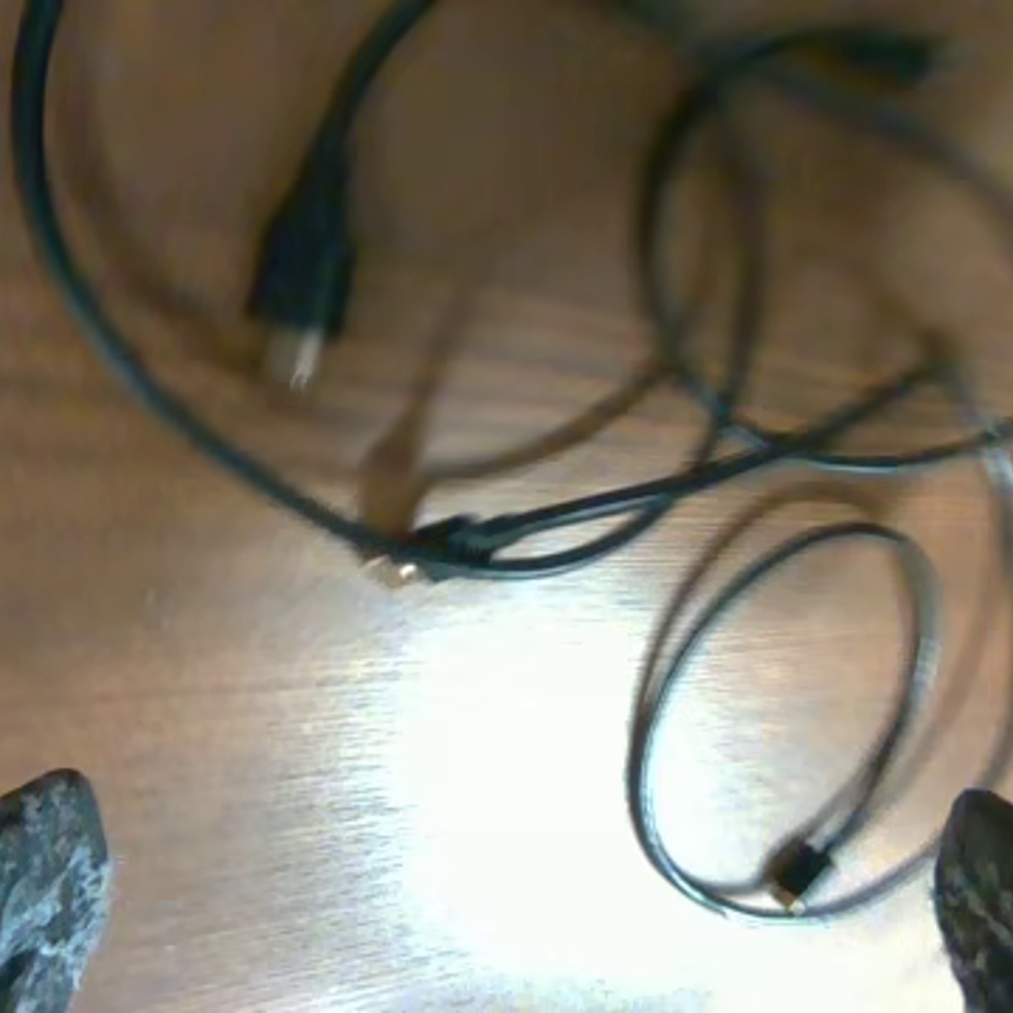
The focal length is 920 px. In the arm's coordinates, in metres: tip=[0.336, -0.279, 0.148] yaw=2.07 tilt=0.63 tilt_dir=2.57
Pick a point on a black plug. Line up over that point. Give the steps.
Black plug: at (296, 285)
Where the gripper would land: (197, 550)
Error right in the image: about 0.025 m
Error up in the image: about 0.064 m
Image right, in the arm's axes = (cos(yaw), sin(yaw)) = (cos(2.07), sin(2.07)) = (-0.479, 0.878)
Image up, in the arm's axes = (-sin(yaw), cos(yaw)) = (-0.878, -0.479)
Move = error right * image right + error up * image up = 0.025 * (-0.479, 0.878) + 0.064 * (-0.878, -0.479) = (-0.068, -0.009) m
Goal = tip + move = (0.336, -0.279) + (-0.068, -0.009) = (0.268, -0.288) m
Distance to move = sqrt((-0.068)^2 + (-0.009)^2) = 0.069 m
Already lined up (within 0.02 m)? 0.069 >= 0.02, so no
